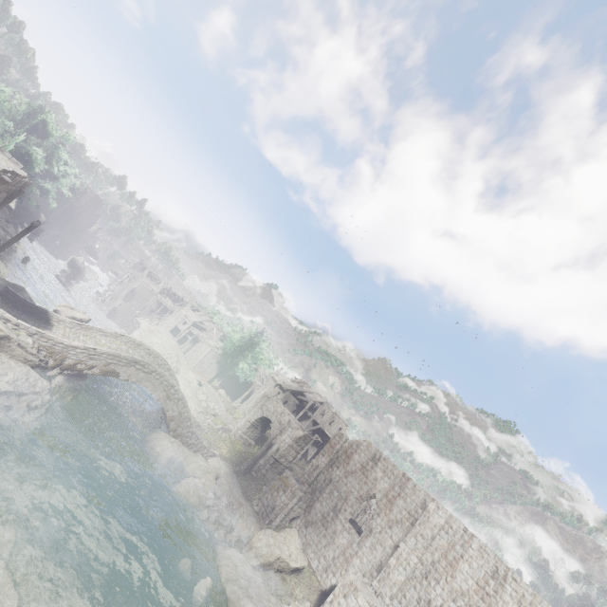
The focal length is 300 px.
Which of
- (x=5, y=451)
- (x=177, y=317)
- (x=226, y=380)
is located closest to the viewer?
(x=5, y=451)

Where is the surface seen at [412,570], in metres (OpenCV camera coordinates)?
(6.94, 17.07, 19.41)

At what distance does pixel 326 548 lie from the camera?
22859mm

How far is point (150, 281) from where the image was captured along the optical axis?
78375 millimetres

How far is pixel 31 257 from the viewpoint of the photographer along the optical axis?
123 ft

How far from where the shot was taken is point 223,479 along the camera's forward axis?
25328 millimetres

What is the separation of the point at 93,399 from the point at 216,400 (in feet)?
65.9

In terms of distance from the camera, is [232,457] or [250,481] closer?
[250,481]

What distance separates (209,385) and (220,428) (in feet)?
52.5

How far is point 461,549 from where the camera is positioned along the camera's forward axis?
19031 mm

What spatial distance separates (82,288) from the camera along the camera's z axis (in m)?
49.7

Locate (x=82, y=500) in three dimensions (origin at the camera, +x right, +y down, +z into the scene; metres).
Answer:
(-10.78, 9.62, 14.84)

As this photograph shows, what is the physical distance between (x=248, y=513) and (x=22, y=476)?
51.8 feet

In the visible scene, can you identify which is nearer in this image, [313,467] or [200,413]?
[313,467]

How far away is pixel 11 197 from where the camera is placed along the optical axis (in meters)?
18.8

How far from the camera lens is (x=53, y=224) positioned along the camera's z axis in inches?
2714

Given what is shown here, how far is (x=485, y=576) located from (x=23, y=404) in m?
27.2

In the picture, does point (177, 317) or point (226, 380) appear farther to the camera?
point (177, 317)

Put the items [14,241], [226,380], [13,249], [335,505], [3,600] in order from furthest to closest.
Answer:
[226,380], [13,249], [335,505], [14,241], [3,600]

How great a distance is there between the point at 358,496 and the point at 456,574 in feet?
25.5

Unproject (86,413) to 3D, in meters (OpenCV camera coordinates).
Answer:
(-14.77, 7.53, 20.69)

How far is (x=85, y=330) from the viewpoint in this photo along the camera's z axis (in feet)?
73.5

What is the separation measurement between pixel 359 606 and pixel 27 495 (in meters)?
18.0
